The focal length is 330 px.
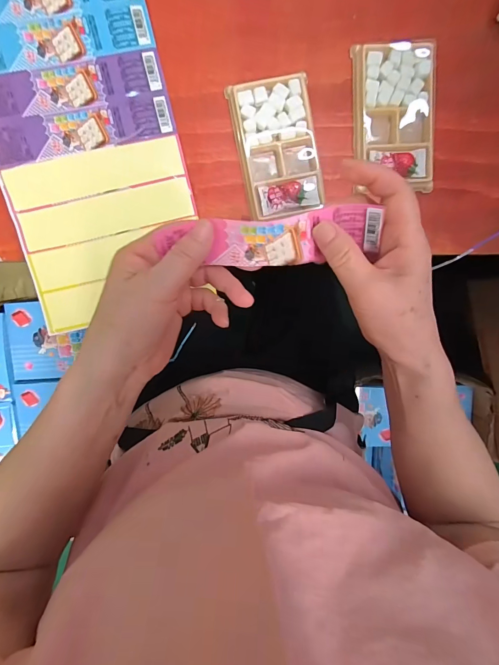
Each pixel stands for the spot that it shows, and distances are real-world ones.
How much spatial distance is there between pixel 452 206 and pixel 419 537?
0.311 meters

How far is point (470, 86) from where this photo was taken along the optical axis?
0.335 metres

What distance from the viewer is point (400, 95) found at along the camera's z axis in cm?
32.4

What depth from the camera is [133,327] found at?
0.213 metres

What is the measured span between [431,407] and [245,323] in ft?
0.992

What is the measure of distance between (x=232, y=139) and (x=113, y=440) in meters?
0.302

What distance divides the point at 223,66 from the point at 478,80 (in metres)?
0.255

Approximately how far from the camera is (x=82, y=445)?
9.78 inches

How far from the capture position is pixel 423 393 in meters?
0.264

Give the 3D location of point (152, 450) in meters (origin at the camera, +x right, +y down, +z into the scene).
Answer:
(-0.090, 0.109, 0.309)

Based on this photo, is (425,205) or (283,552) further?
(425,205)

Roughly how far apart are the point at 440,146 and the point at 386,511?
1.151 feet

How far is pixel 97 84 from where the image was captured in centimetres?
31.6

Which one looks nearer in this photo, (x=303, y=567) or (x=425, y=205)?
(x=303, y=567)

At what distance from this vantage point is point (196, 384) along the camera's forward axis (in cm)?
38.6

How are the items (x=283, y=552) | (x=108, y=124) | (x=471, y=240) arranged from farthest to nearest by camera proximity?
1. (x=471, y=240)
2. (x=108, y=124)
3. (x=283, y=552)

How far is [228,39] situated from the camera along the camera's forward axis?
32.3 cm

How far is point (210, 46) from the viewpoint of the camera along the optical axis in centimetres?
32.3

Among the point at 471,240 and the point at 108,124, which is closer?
the point at 108,124

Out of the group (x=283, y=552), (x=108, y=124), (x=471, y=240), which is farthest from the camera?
(x=471, y=240)

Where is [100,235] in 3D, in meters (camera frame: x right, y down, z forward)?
(-0.152, -0.099, 0.339)

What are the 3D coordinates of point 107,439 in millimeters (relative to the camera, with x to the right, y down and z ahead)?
(-112, 85, 262)

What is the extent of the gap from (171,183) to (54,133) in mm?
115
